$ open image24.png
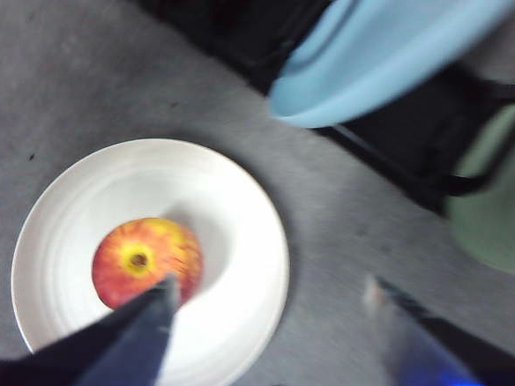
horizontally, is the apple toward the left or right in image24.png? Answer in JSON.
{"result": "left"}
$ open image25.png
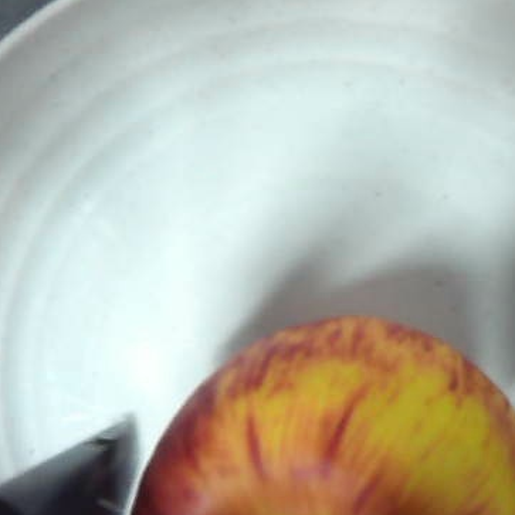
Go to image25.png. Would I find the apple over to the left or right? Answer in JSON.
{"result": "right"}
